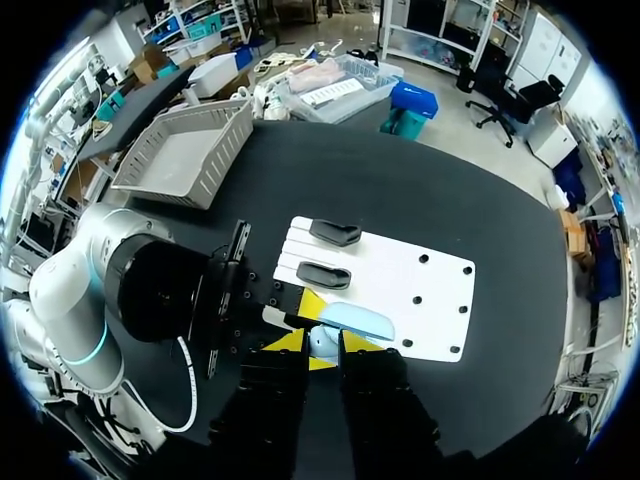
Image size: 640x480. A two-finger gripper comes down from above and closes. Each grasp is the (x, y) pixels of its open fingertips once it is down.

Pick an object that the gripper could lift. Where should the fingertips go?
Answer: [[319, 296], [328, 261]]

